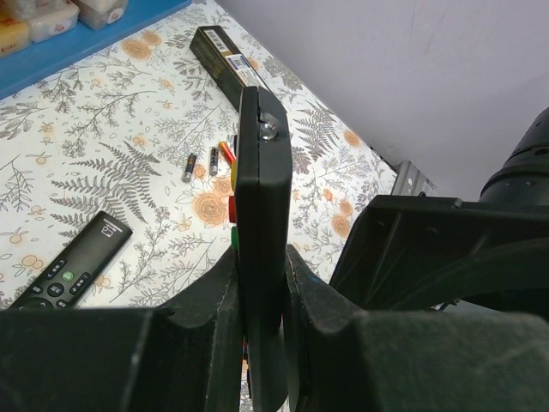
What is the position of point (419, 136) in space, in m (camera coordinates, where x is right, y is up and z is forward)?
(0.309, 0.147, 0.679)

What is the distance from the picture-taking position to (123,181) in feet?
1.246

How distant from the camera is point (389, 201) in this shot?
16.8 cm

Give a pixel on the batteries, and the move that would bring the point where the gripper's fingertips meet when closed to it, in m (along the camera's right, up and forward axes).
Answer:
(190,166), offset (-0.097, 0.072, 0.277)

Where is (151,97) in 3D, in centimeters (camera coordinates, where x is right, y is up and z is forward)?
(-15.8, 15.1, 45.4)

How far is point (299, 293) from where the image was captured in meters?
0.087

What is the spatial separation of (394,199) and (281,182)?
0.111 metres

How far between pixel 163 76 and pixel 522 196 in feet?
1.515

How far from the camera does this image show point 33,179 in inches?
13.07

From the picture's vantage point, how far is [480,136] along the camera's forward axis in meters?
0.631

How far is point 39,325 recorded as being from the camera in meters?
0.033

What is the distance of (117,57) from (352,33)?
41.0 centimetres

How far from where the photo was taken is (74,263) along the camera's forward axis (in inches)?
11.97

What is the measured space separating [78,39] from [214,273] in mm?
452

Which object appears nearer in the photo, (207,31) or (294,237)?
(294,237)

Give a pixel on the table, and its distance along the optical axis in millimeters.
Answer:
(103, 154), 382 millimeters

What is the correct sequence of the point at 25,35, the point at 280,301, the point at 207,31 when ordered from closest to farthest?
the point at 280,301
the point at 25,35
the point at 207,31

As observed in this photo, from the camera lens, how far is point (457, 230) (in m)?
0.139

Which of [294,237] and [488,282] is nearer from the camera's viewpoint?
[488,282]
